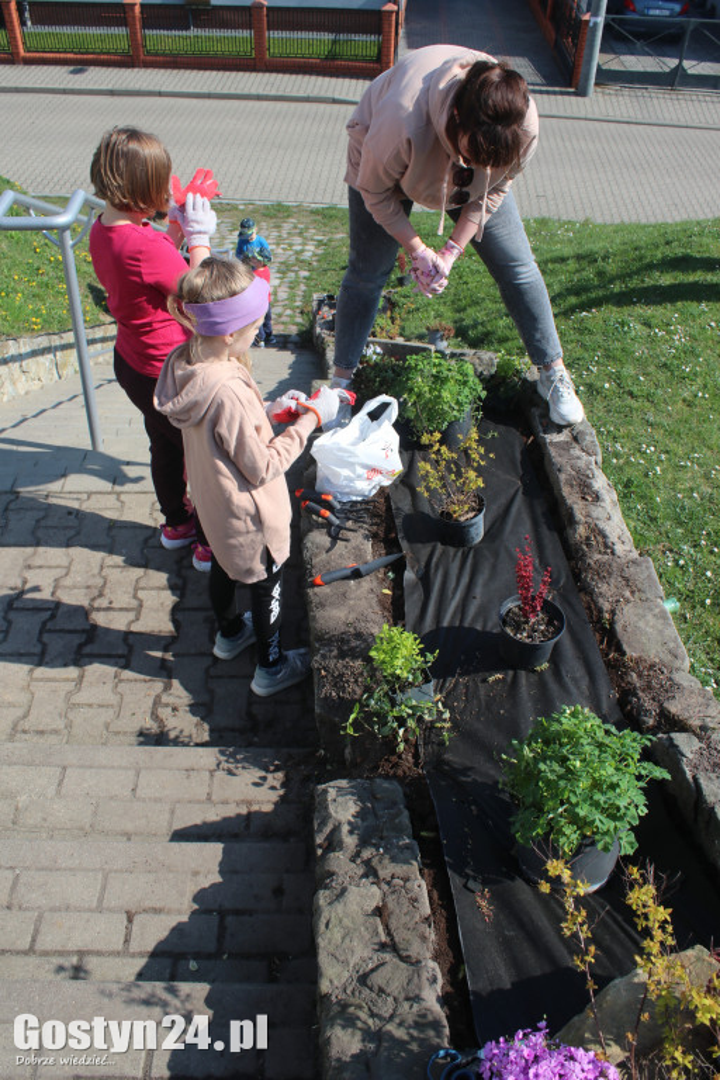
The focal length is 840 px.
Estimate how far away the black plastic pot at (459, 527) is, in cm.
408.2
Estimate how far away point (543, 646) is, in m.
3.445
